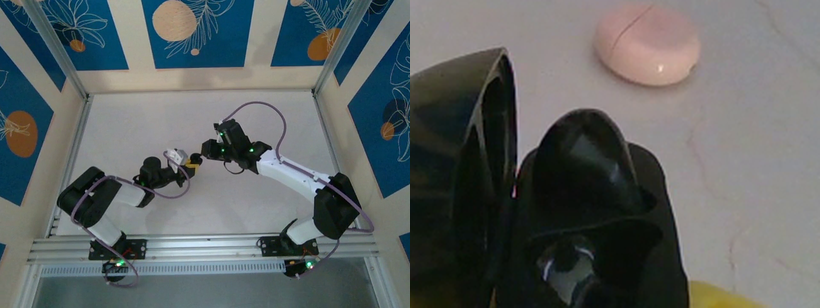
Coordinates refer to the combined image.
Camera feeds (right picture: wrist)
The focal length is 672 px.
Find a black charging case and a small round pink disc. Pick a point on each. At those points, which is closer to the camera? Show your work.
Black charging case: pixel (590, 300), depth: about 7.2 cm
Small round pink disc: pixel (649, 44), depth: about 30.0 cm
Depths: 7.2 < 30.0
Closer to the camera: black charging case
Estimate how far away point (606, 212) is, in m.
0.08
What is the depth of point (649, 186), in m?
0.09
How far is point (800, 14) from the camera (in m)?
0.39
